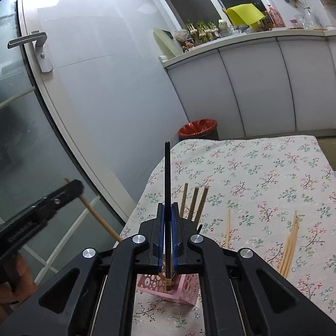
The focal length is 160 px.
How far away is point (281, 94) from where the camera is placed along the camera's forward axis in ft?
2.410

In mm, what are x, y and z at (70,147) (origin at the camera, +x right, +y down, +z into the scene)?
(-250, -52, 352)

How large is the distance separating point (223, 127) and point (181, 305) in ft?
3.602

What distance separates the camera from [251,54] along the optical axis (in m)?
0.677

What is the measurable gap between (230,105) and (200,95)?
213 millimetres

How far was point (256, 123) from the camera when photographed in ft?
3.102

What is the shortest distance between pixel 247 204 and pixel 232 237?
0.095 meters

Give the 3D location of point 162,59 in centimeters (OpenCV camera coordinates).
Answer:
(-3.8, -76.2, 94.1)

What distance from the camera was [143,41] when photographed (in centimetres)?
79.5

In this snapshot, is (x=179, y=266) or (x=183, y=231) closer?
(x=179, y=266)

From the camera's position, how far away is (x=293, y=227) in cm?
23.7

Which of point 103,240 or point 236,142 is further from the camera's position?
point 236,142

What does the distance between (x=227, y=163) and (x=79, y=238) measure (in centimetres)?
51.2

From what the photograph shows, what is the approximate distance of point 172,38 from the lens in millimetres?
1097

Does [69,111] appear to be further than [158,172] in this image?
No

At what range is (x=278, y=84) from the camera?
706 millimetres

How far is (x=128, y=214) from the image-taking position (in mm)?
499
